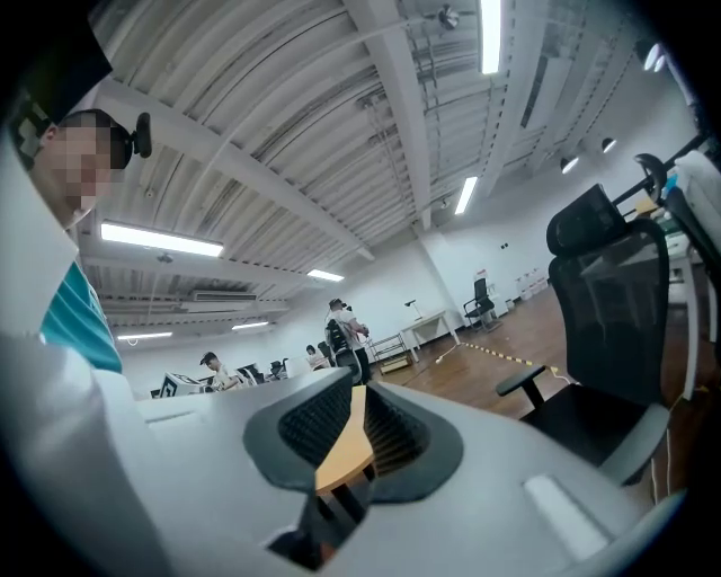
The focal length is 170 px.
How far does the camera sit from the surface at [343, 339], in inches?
about 73.7 in
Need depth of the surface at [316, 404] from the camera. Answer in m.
about 0.071 m
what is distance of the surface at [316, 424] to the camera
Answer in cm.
about 6.8 cm
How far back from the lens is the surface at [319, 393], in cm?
about 7.4 cm
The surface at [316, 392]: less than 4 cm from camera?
no
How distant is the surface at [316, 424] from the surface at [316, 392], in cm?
about 1.7 cm
